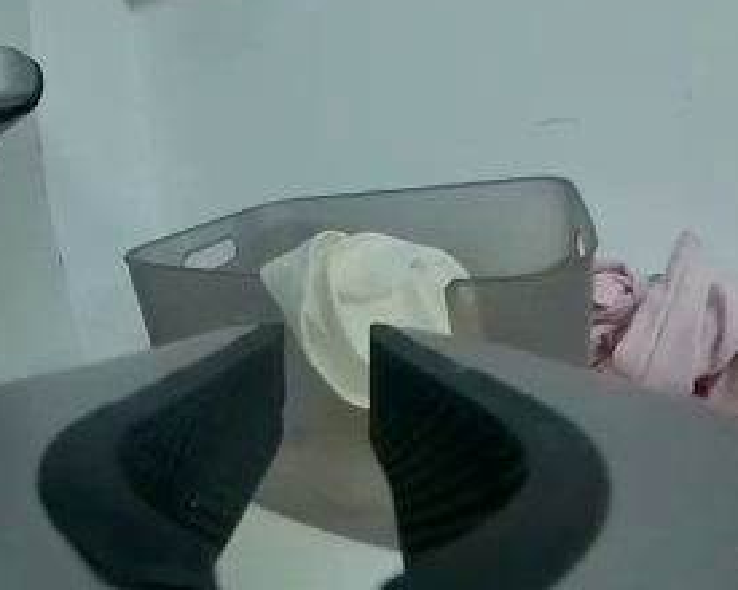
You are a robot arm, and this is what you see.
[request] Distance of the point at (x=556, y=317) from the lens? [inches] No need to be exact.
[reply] The depth is 8 in.
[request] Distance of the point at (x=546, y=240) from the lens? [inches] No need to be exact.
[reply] The depth is 15 in.
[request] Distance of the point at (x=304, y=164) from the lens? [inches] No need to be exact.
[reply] The depth is 20 in.
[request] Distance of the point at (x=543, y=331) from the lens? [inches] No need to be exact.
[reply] The depth is 8 in.
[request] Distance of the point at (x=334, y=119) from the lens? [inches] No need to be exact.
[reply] The depth is 19 in.
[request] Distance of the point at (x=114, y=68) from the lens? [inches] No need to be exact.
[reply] The depth is 18 in.
